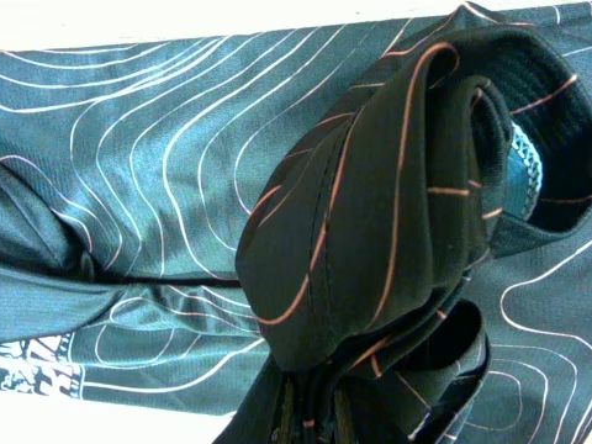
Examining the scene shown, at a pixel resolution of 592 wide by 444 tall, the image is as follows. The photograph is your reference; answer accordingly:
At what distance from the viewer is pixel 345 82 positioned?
0.150 metres

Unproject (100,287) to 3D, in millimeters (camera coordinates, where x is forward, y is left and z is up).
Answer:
(186, 89, -30)

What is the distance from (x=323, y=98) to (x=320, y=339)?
10.3 cm

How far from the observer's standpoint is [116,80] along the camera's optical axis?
0.536ft

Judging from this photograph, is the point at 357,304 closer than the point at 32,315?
Yes

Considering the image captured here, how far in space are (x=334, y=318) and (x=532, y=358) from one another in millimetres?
150

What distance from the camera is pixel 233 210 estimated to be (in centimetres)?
17.4

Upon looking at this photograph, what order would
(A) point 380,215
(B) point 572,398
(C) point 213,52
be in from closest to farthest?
(A) point 380,215 < (C) point 213,52 < (B) point 572,398

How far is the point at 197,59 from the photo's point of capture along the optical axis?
156mm

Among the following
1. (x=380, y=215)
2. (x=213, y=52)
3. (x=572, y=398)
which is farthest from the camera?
(x=572, y=398)

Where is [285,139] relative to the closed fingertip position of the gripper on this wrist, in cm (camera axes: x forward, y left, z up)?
(6.5, 0.8, 6.7)

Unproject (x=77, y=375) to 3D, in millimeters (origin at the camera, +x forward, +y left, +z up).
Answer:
(228, 122, -86)

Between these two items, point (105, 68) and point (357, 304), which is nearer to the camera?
point (357, 304)

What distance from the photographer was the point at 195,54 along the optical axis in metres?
0.156

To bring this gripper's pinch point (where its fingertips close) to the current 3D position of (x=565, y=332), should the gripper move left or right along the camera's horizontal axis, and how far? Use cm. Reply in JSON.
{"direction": "right", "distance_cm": 11.6}

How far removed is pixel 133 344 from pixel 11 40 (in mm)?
150

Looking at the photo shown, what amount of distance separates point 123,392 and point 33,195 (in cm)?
12.5

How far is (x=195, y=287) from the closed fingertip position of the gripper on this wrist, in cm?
10.8

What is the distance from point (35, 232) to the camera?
0.168 metres

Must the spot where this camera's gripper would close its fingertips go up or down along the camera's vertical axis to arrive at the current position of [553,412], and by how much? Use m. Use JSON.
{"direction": "down", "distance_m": 0.058}

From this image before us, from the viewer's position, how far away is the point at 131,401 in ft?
0.759

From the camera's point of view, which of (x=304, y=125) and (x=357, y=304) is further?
(x=304, y=125)

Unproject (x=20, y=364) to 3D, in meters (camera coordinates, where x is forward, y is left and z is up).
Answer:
(0.227, 0.153, -0.079)

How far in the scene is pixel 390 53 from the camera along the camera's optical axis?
140 mm

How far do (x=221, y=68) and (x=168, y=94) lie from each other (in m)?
0.024

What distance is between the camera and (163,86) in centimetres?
16.1

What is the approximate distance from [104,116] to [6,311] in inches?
4.42
